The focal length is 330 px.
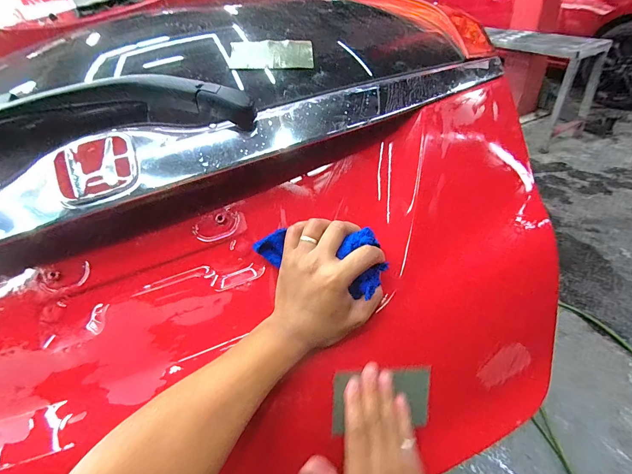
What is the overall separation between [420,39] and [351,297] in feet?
1.47

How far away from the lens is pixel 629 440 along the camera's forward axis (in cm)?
113.7

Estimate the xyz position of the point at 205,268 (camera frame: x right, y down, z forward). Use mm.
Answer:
(-142, 41, 420)

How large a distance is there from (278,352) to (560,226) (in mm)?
2265

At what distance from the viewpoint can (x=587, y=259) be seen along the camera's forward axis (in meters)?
1.75

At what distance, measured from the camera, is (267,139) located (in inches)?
15.52

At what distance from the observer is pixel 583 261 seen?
1.74 metres

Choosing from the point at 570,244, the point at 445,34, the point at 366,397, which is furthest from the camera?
the point at 570,244

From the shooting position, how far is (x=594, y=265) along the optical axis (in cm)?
171.0

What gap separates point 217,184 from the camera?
42.7cm

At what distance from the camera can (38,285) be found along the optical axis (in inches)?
15.66

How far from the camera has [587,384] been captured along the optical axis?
1.33 meters

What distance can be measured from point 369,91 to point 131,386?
0.47 meters

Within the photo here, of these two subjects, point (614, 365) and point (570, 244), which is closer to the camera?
point (614, 365)

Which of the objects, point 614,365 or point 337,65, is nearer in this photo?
point 337,65

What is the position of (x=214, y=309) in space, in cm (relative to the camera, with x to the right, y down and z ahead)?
(-12.5, 8.9, 40.3)

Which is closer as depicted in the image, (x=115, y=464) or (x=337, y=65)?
(x=115, y=464)

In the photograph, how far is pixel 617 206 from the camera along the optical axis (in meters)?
2.07

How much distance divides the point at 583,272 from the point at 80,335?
212.2 cm

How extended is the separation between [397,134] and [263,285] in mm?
274

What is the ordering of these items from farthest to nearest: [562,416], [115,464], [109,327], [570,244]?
[570,244]
[562,416]
[109,327]
[115,464]

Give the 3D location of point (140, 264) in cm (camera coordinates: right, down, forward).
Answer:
(-21.9, 3.4, 40.9)

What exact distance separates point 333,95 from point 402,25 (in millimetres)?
242
